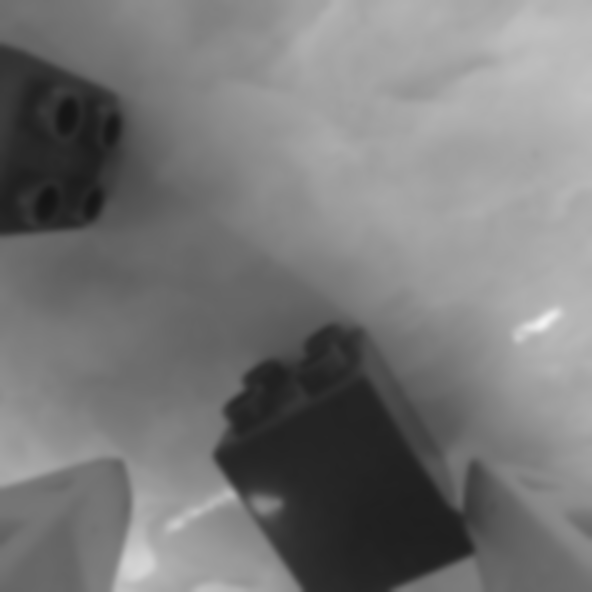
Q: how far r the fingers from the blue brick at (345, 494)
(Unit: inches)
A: 0.4 inches
